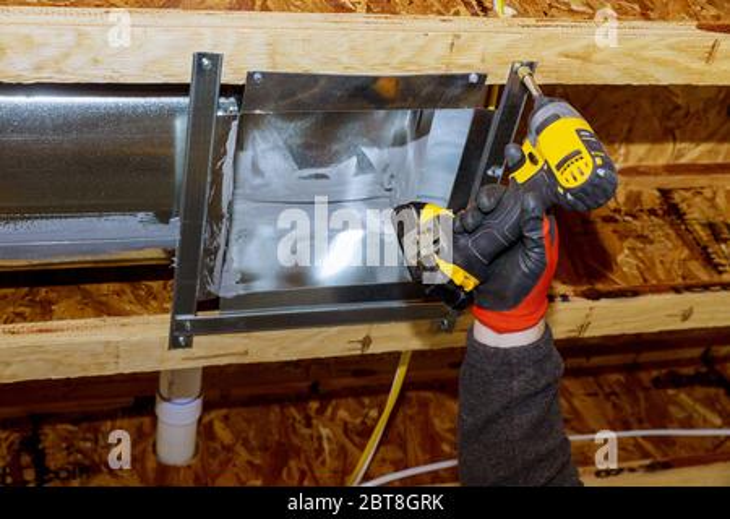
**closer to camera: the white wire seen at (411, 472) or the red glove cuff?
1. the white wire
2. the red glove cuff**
2. the red glove cuff

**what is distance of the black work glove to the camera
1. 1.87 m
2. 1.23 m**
2. 1.23 m

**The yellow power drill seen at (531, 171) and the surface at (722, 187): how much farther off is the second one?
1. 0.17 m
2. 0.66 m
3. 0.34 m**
2. 0.66 m

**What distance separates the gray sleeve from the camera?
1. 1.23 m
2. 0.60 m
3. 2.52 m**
1. 1.23 m

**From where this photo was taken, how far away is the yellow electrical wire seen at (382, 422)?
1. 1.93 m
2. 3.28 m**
1. 1.93 m

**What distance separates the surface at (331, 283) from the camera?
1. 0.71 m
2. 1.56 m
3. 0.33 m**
2. 1.56 m

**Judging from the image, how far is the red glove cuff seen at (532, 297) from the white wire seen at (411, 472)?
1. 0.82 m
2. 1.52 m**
1. 0.82 m

